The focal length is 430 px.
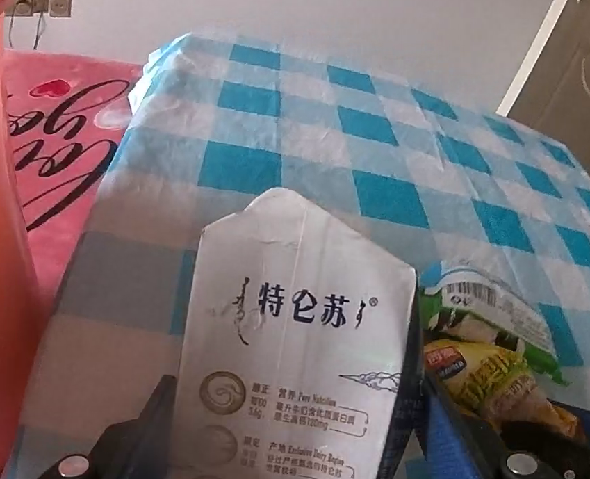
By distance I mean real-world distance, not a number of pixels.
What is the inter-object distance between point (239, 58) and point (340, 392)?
41.7 centimetres

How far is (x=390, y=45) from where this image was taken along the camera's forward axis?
1415 millimetres

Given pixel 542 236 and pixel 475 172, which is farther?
pixel 475 172

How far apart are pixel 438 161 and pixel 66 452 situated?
37.1cm

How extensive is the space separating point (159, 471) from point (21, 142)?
18.26 inches

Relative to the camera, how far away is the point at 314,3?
4.296 feet

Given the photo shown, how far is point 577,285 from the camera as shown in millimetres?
315

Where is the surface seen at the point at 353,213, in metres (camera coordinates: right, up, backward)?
(0.040, 0.018, -0.289)

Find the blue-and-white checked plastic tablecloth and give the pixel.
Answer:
[442, 152]

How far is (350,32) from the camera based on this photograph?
138.3 centimetres

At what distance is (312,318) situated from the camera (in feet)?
0.320

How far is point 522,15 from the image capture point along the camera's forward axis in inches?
49.90

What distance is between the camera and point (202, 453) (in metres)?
0.090

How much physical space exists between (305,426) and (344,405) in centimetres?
1.0

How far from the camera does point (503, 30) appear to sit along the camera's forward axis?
1.326m

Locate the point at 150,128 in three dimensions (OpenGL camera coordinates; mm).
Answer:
(-106, 83, -296)

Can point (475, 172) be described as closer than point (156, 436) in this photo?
No

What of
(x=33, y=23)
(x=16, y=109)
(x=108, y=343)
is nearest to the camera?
(x=108, y=343)

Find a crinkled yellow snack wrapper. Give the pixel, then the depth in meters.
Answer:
(490, 380), 0.173 meters
